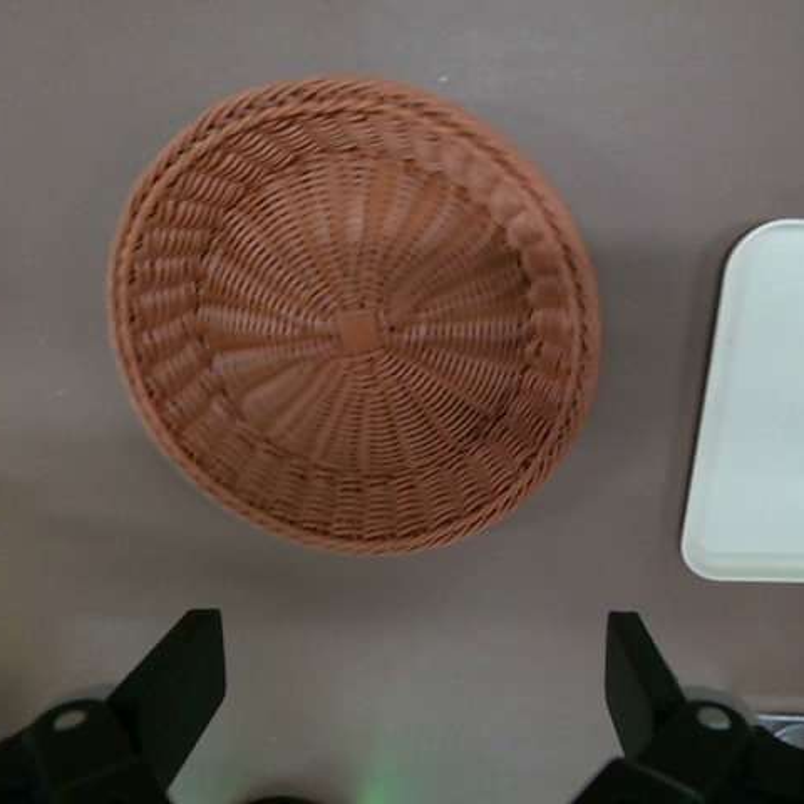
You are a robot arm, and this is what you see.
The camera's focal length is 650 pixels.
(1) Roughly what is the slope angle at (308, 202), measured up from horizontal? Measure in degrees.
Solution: About 4°
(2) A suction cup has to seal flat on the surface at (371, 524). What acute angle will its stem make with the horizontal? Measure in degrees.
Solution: About 38°
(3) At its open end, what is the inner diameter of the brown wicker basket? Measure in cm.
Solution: About 27 centimeters
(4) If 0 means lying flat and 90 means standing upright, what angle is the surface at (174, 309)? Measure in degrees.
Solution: About 63°
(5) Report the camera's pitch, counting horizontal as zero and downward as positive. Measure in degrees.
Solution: About 67°
